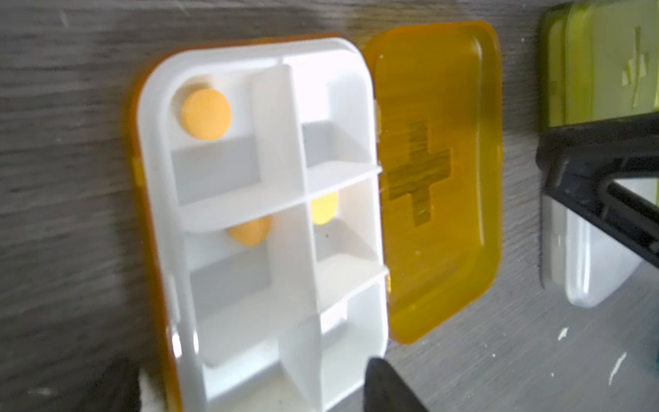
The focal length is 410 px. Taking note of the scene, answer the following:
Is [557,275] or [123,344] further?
[557,275]

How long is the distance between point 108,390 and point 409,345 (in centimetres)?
11.9

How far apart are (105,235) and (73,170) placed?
0.01m

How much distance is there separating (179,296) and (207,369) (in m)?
0.02

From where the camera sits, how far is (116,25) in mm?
76

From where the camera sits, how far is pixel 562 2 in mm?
223

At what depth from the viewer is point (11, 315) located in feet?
0.24

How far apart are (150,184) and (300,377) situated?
6.0cm

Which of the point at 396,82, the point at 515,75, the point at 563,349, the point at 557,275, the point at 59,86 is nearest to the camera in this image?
the point at 59,86

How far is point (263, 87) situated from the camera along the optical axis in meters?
0.09

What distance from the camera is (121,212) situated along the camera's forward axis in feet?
0.28

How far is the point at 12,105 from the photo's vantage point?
66 mm

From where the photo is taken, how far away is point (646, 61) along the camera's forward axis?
9.48 inches

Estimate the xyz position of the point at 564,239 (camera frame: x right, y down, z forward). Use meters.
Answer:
(0.110, 0.013, 0.235)

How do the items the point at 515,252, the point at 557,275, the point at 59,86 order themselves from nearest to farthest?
the point at 59,86, the point at 515,252, the point at 557,275

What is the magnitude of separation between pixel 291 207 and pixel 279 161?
1.0 cm

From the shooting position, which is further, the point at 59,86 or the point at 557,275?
the point at 557,275

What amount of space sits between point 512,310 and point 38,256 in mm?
216

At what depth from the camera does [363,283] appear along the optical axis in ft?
0.36

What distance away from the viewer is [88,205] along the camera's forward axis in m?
0.08

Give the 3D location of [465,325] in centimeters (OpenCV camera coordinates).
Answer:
(5.5, 4.7, 20.3)

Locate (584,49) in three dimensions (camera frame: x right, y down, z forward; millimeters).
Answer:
(106, -65, 199)
